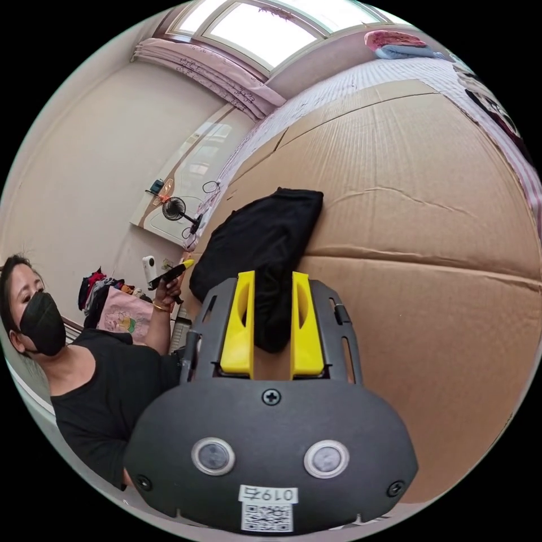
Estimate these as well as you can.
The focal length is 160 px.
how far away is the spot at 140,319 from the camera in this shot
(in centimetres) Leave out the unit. 116.6
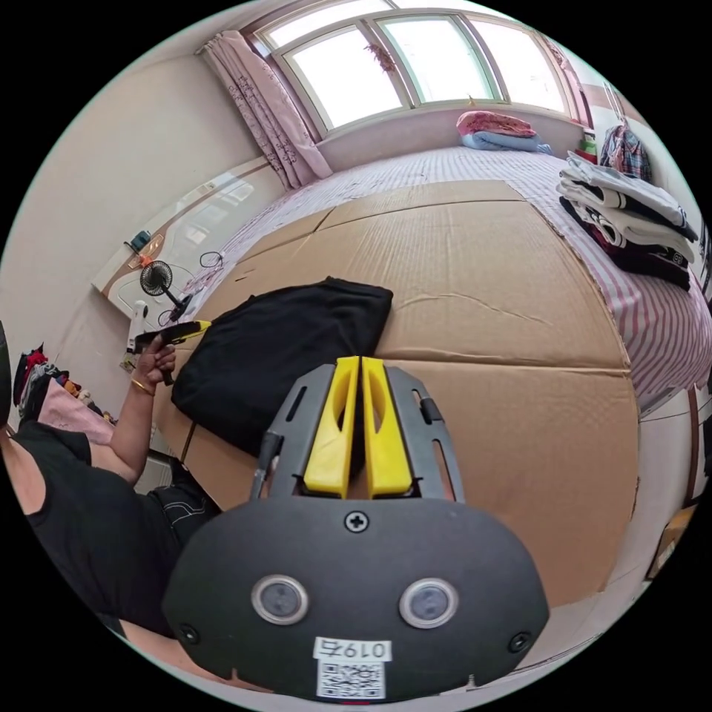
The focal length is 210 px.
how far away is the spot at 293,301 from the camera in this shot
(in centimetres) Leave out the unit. 47.8
